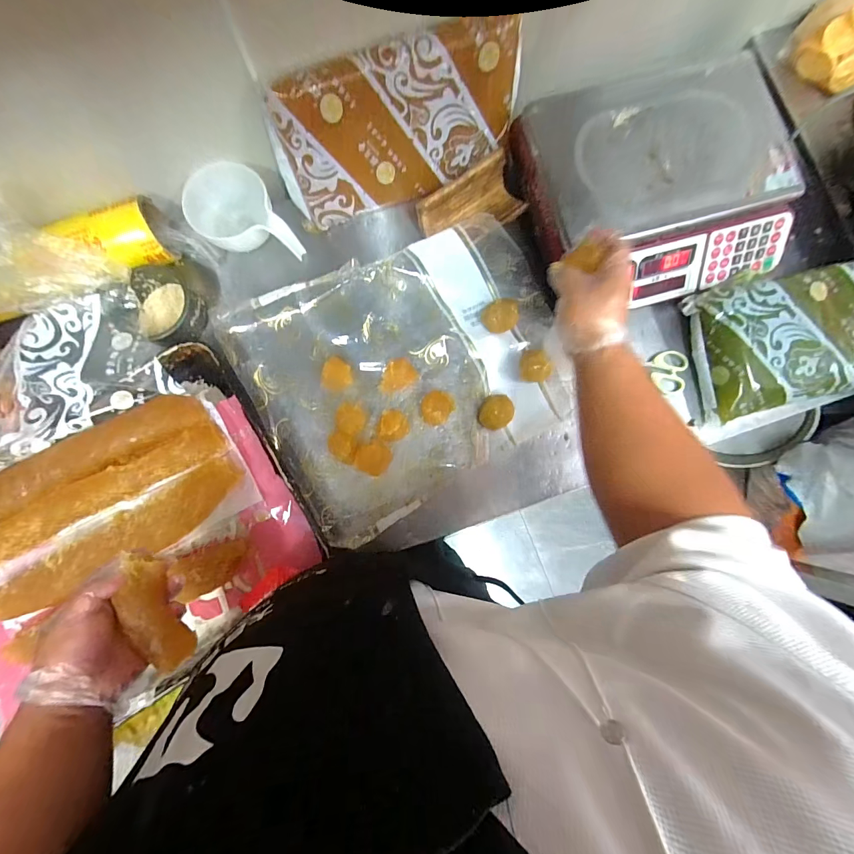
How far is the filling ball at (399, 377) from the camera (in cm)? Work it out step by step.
Endpoints: (381, 375), (418, 375)
Actual span ≈ 5.6 cm
Apparent span = 418 - 381 = 37 px
Focal length ≈ 370 px
Depth = focal length × actual span / apparent span = 370 × 5.6 / 37 = 56.0 cm
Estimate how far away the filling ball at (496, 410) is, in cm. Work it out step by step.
Endpoints: (477, 412), (514, 412)
Actual span ≈ 5.5 cm
Apparent span = 514 - 477 = 37 px
Depth = focal length × actual span / apparent span = 370 × 5.5 / 37 = 55.0 cm
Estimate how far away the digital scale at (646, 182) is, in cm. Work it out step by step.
Endpoints: (531, 217), (797, 153)
Actual span ≈ 41.2 cm
Apparent span = √((797 - 531)² + (217 - 153)²) = 274 px
Depth = focal length × actual span / apparent span = 370 × 41.2 / 274 = 55.6 cm
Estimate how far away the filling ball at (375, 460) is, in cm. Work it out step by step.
Endpoints: (381, 441), (365, 474)
Actual span ≈ 5.5 cm
Apparent span = √((381 - 365)² + (474 - 441)²) = 37 px
Depth = focal length × actual span / apparent span = 370 × 5.5 / 37 = 55.0 cm
